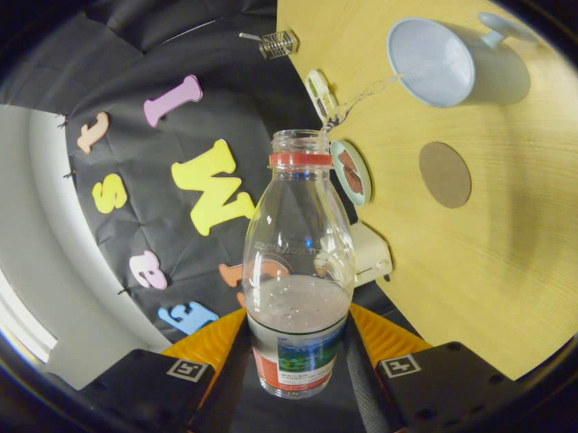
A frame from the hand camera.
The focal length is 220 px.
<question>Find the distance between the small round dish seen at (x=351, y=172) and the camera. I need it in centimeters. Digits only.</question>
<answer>52.2</answer>
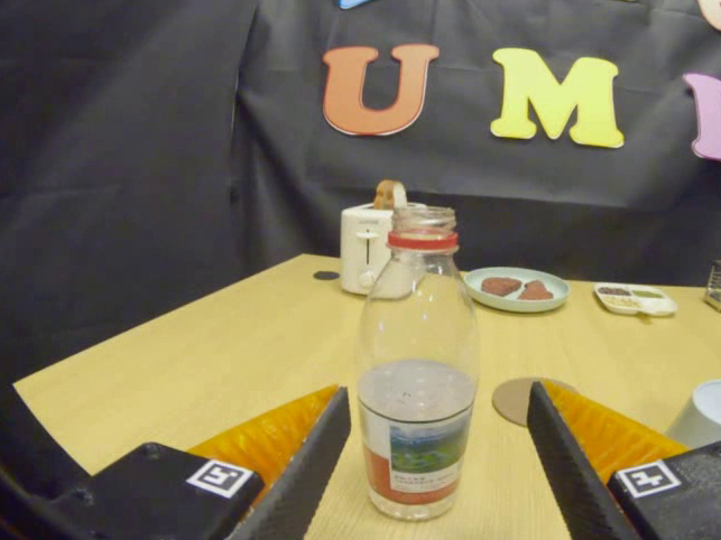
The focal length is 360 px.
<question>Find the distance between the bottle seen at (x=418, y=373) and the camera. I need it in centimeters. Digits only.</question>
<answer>15.5</answer>
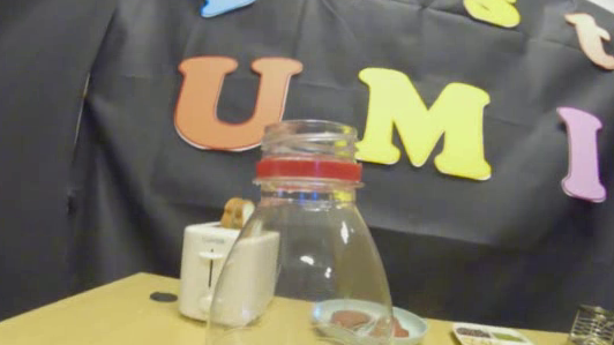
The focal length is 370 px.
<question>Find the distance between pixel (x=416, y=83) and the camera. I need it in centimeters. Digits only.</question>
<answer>91.6</answer>
